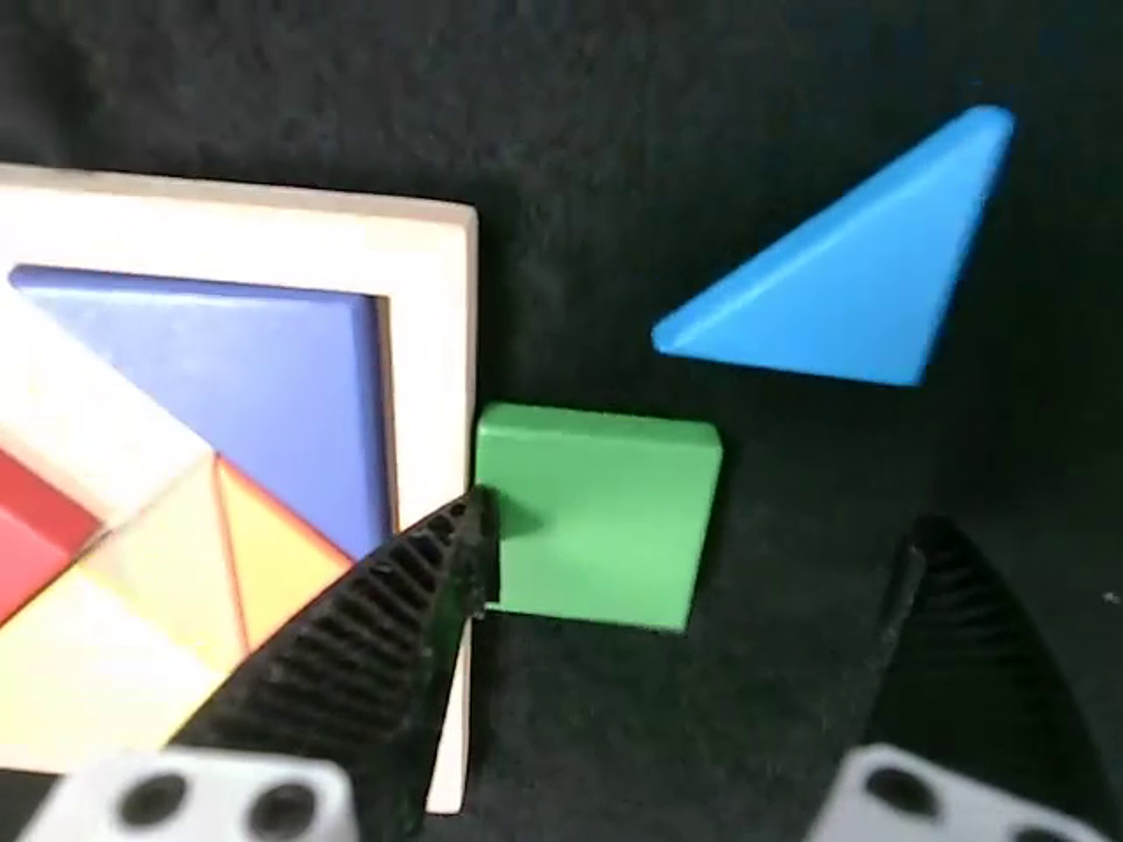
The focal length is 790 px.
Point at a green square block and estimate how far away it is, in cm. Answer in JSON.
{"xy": [597, 516], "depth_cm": 12.3}
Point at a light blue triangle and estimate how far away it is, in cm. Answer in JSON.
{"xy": [860, 283], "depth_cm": 9.8}
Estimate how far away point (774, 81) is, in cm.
9.5
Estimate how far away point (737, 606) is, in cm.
13.8
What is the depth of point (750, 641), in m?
0.142
